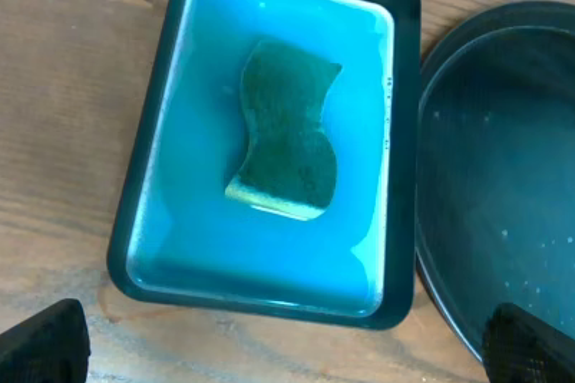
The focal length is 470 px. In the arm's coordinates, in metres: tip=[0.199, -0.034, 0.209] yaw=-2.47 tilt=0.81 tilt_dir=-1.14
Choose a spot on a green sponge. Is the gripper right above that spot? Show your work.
Green sponge: at (281, 182)
Where the gripper would land: (204, 320)
Offset right in the picture ≈ 0.042 m
Offset up in the picture ≈ 0.085 m
Picture right, in the arm's axes = (cos(yaw), sin(yaw)) = (cos(-2.47), sin(-2.47)) = (-0.783, -0.622)
Picture up, in the arm's axes = (-sin(yaw), cos(yaw)) = (0.622, -0.783)
Move = offset right * picture right + offset up * picture up = 0.042 * (-0.783, -0.622) + 0.085 * (0.622, -0.783) = (0.020, -0.093) m
New position = tip + move = (0.199, -0.034) + (0.020, -0.093) = (0.219, -0.127) m
Distance to move = sqrt(0.020^2 + (-0.093)^2) = 0.095 m
Lined up (within 0.02 m)? 0.095 >= 0.02, so no
